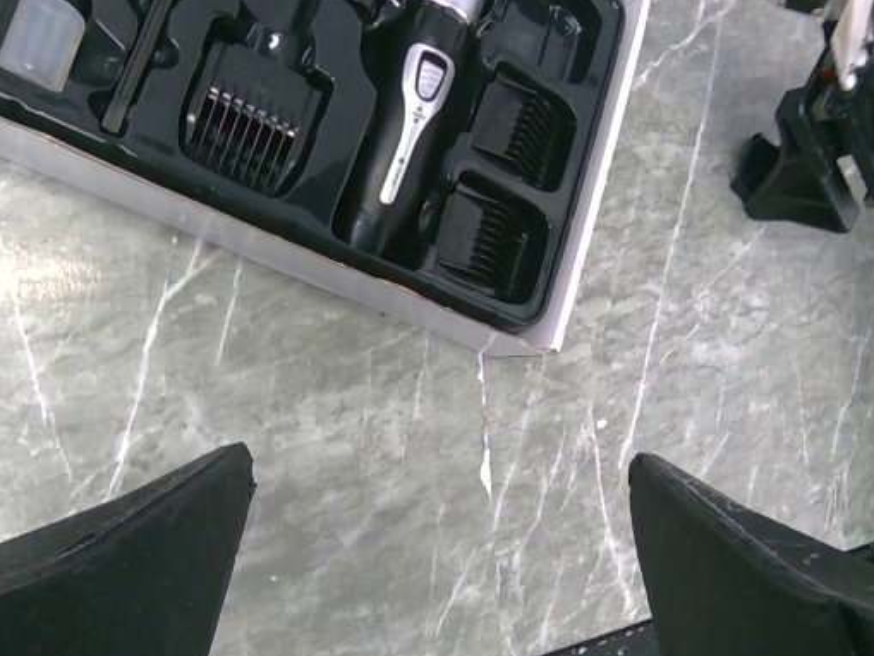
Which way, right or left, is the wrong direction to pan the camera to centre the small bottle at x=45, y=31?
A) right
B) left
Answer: A)
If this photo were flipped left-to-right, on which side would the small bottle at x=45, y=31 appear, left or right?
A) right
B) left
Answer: A)
